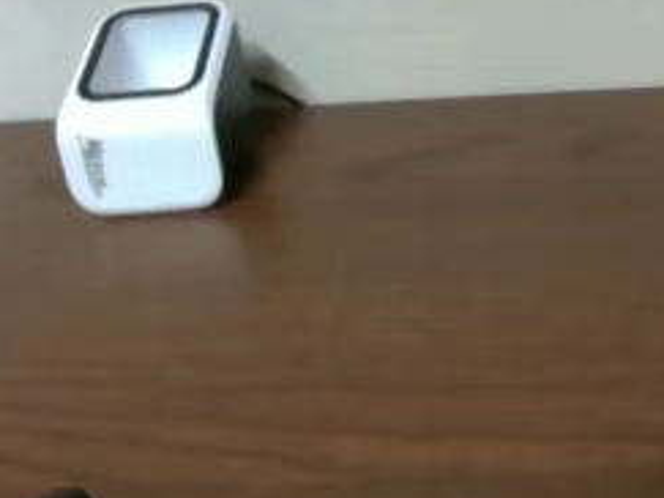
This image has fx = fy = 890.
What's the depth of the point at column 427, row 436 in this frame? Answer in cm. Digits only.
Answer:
33.9
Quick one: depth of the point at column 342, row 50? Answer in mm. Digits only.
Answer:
610
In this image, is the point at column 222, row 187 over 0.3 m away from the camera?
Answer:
yes
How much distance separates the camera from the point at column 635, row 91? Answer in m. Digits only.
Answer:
0.563
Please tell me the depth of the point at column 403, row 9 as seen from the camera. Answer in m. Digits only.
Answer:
0.584
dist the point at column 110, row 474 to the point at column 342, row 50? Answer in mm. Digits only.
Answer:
344
